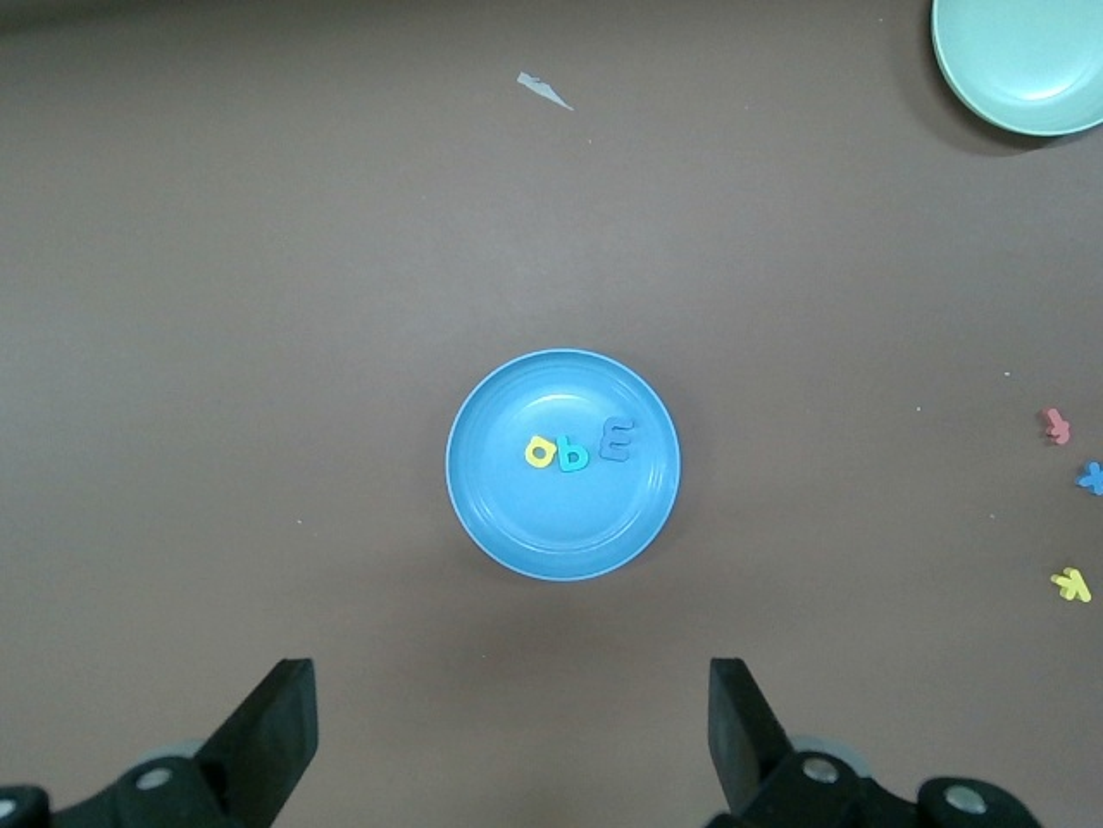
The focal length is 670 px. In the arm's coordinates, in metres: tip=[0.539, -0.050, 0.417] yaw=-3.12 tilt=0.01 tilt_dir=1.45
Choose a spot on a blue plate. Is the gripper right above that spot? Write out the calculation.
Blue plate: pixel (564, 508)
Spot straight below the gripper: (546, 448)
Error right in the picture ≈ 0.015 m
Error up in the picture ≈ -0.052 m
Picture right, in the arm's axes = (cos(yaw), sin(yaw)) = (cos(-3.12), sin(-3.12)) = (-1.000, -0.022)
Picture up, in the arm's axes = (-sin(yaw), cos(yaw)) = (0.022, -1.000)
Move = error right × picture right + error up × picture up = 0.015 × (-1.000, -0.022) + (-0.052) × (0.022, -1.000) = (-0.016, 0.052) m
Target = tip + move = (0.539, -0.050) + (-0.016, 0.052) = (0.523, 0.002) m
Length of the move = √((-0.016)² + 0.052²) = 0.054 m
Lined up (within 0.02 m)? 0.054 ≥ 0.02, so no
